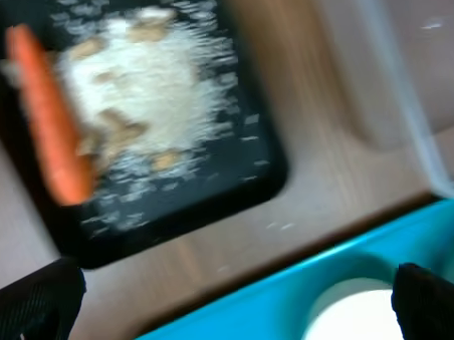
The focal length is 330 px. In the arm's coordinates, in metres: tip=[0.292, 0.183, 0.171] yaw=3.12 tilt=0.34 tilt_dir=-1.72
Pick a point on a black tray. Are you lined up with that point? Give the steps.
Black tray: pixel (248, 180)
Spot straight below the gripper: (228, 175)
Gap right in the image ≈ 0.017 m
Gap up in the image ≈ -0.004 m
Image right, in the arm's axes = (cos(yaw), sin(yaw)) = (cos(3.12), sin(3.12)) = (-1.000, 0.022)
Image up, in the arm's axes = (-sin(yaw), cos(yaw)) = (-0.022, -1.000)
Move = gap right * image right + gap up * image up = 0.017 * (-1.000, 0.022) + (-0.004) * (-0.022, -1.000) = (-0.017, 0.004) m
New position = tip + move = (0.292, 0.183) + (-0.017, 0.004) = (0.275, 0.187) m
Distance to move = sqrt((-0.017)^2 + 0.004^2) = 0.017 m
Lined up (within 0.02 m)? 0.017 < 0.02, so yes
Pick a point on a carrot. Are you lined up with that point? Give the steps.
Carrot: pixel (48, 129)
Spot straight below the gripper: (228, 175)
Gap right in the image ≈ -0.130 m
Gap up in the image ≈ 0.037 m
Image right, in the arm's axes = (cos(yaw), sin(yaw)) = (cos(3.12), sin(3.12)) = (-1.000, 0.022)
Image up, in the arm's axes = (-sin(yaw), cos(yaw)) = (-0.022, -1.000)
Move = gap right * image right + gap up * image up = -0.130 * (-1.000, 0.022) + 0.037 * (-0.022, -1.000) = (0.129, -0.040) m
New position = tip + move = (0.292, 0.183) + (0.129, -0.040) = (0.421, 0.143) m
Distance to move = sqrt(0.129^2 + (-0.040)^2) = 0.135 m
Lined up (within 0.02 m)? 0.135 >= 0.02, so no
